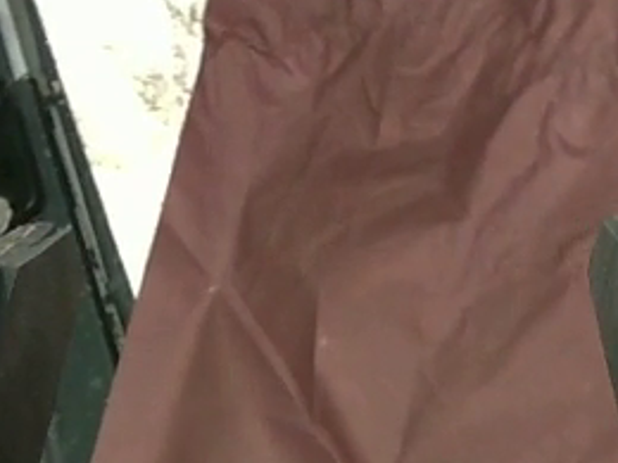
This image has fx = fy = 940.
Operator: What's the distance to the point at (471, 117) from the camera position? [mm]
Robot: 437 millimetres
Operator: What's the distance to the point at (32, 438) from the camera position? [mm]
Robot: 132 millimetres
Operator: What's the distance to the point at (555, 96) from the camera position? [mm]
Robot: 415 millimetres
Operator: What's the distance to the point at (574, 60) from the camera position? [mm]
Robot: 414 millimetres
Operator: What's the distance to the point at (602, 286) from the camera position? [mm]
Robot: 143 millimetres
